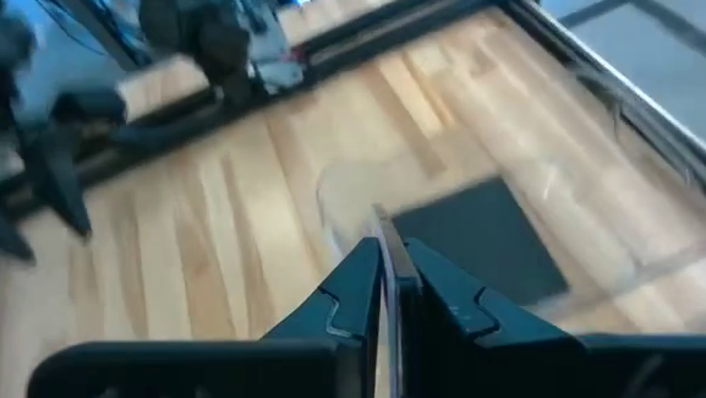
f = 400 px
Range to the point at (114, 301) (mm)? 425 mm
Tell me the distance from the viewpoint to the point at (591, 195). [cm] 37.6 cm
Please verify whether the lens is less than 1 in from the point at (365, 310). nope
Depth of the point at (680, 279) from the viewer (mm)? 325 mm
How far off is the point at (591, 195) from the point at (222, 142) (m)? 0.421 m
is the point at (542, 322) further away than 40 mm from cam yep
